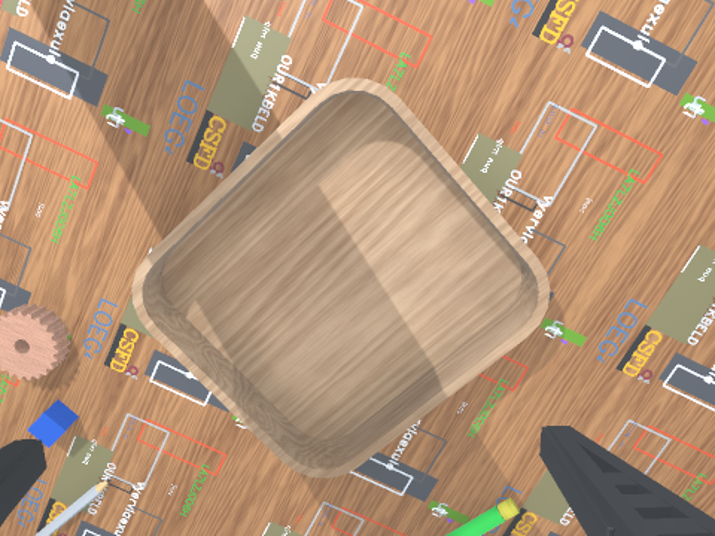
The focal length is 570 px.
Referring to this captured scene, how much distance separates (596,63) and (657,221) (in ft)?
0.363

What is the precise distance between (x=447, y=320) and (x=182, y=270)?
0.188m

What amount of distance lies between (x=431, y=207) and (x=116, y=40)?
0.230 metres

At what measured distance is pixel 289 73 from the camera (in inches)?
14.25

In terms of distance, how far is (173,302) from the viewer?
39.8cm

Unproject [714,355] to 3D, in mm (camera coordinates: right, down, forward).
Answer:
(247, 60, 408)

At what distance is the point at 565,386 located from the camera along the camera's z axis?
41.5 centimetres

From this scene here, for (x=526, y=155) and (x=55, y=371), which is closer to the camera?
(x=526, y=155)

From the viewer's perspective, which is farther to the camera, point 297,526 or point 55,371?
point 297,526

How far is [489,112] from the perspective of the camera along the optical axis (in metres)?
0.368

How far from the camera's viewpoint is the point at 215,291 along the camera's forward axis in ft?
1.298

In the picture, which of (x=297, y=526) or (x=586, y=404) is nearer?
(x=586, y=404)

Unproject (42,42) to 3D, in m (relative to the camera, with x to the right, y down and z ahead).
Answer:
(-0.203, -0.146, 0.357)

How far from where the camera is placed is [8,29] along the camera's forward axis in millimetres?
355

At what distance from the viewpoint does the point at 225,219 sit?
383mm

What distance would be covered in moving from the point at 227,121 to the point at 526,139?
0.638ft

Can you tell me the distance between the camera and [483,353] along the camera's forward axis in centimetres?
37.0
